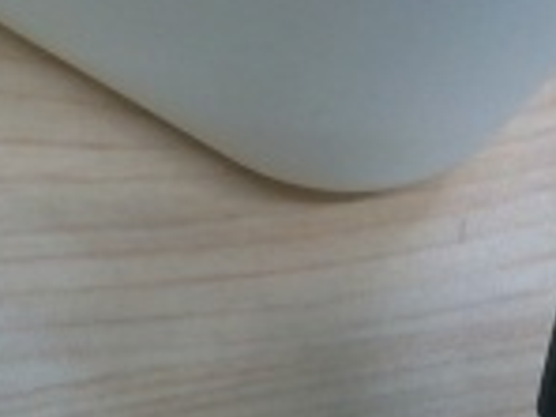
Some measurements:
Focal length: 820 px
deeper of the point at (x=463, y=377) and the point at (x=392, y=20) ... the point at (x=463, y=377)
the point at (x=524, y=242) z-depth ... 6 inches
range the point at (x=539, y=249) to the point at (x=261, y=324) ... 2 inches
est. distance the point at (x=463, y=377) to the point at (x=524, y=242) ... 1 inch
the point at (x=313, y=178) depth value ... 5 inches
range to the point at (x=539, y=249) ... 6 inches
